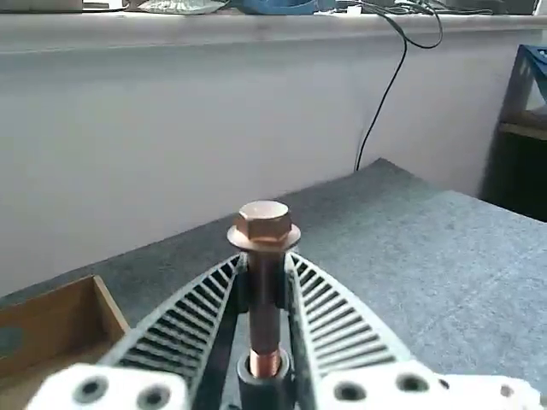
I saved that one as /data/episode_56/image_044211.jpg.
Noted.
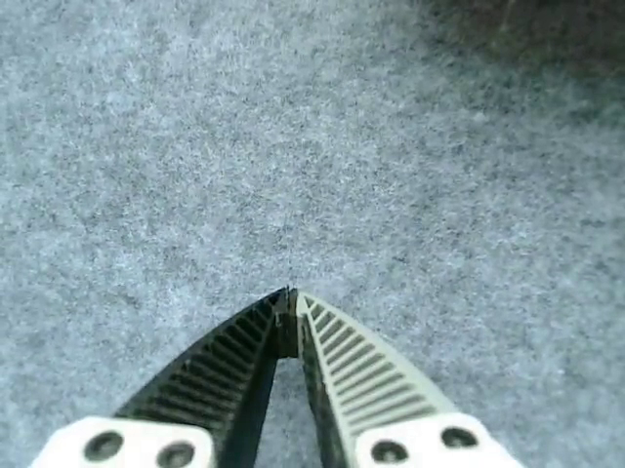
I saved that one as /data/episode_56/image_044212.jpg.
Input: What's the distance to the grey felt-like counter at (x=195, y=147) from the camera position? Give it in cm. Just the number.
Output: 14
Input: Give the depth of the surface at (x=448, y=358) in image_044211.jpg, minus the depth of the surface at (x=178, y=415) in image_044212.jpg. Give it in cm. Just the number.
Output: 27
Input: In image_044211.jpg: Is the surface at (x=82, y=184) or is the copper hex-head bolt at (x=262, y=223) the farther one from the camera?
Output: surface at (x=82, y=184)
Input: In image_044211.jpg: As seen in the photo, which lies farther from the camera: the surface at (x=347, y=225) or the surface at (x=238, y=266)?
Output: surface at (x=347, y=225)
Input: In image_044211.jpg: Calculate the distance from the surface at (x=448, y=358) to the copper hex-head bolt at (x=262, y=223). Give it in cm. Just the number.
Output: 31
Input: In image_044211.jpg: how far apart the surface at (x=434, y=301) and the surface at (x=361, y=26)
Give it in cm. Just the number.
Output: 40
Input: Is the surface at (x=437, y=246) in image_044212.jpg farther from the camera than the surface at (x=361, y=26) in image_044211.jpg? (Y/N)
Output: N.
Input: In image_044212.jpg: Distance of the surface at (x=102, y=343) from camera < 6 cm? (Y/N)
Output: N.
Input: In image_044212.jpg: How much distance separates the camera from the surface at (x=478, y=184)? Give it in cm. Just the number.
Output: 13
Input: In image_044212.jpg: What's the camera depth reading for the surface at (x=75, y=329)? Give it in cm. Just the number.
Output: 14
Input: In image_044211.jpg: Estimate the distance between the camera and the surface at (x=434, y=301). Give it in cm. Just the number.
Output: 41
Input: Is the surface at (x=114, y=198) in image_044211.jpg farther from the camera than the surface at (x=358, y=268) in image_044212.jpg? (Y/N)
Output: Y.
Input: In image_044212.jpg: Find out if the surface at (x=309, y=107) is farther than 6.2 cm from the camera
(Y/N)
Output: Y.
